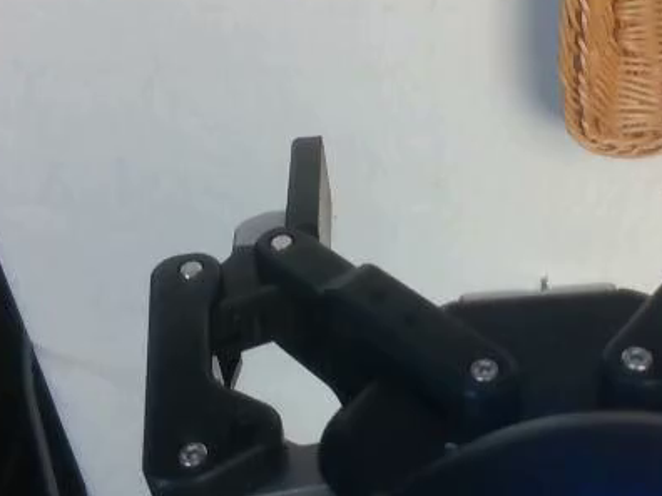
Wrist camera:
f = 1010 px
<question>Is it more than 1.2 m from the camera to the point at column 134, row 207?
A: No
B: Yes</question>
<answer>A: No</answer>
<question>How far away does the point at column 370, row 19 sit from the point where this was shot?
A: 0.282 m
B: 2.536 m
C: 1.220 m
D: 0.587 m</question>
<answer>D: 0.587 m</answer>
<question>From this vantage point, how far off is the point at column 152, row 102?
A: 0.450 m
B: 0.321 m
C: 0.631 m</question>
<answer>C: 0.631 m</answer>
